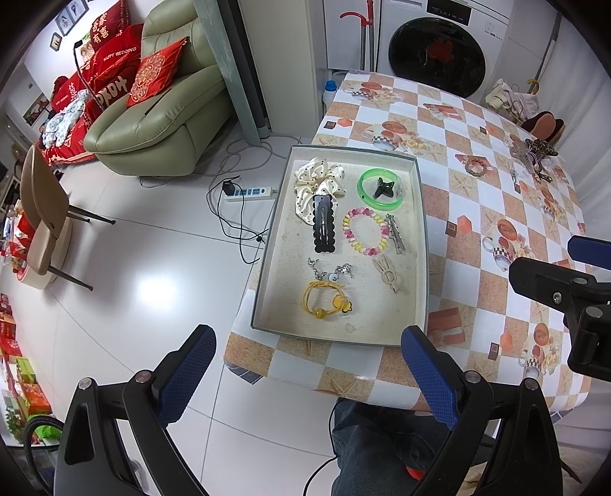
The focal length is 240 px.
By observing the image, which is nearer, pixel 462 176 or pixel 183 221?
pixel 462 176

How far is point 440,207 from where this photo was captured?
0.340 metres

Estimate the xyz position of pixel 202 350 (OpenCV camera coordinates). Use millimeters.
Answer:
(-46, 39, 90)

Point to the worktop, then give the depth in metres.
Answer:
(470, 198), 0.342 metres

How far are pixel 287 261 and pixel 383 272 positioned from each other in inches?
5.15

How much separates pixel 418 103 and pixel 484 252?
39.0 cm

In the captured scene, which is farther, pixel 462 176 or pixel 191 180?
pixel 191 180

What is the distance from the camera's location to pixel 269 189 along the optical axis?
1047mm

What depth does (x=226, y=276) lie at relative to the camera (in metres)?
0.941

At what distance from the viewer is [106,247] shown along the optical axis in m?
1.061

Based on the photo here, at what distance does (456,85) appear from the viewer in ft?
2.449

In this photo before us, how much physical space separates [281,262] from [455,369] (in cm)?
27.3

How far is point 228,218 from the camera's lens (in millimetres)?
1028

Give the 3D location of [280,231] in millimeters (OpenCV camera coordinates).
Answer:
(-40, -42, 340)

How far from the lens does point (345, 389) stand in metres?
0.261

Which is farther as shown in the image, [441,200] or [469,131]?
[469,131]

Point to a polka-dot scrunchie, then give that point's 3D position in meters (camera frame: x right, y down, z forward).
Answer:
(319, 177), at (0.016, -0.122, 0.331)

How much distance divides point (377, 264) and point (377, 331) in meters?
0.089

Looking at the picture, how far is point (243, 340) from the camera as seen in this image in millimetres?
292

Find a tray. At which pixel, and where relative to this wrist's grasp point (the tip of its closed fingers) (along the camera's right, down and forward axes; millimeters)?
(420, 244), offset (158, -57, 174)
